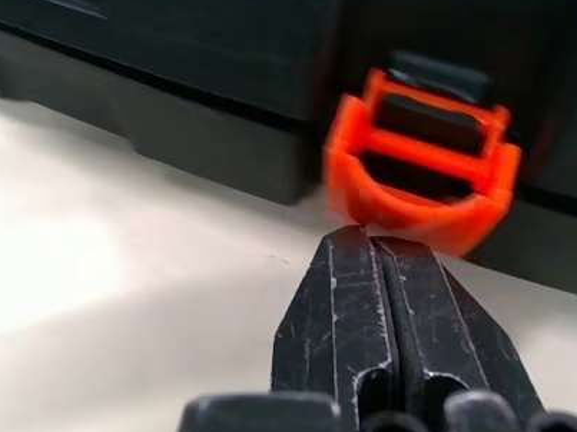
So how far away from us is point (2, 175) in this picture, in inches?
5.2in
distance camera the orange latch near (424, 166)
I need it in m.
0.085m
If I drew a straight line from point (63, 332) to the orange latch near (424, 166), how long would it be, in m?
0.073m
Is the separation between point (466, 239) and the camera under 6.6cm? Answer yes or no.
no
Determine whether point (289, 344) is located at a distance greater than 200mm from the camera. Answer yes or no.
no
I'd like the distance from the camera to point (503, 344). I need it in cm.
6.5cm
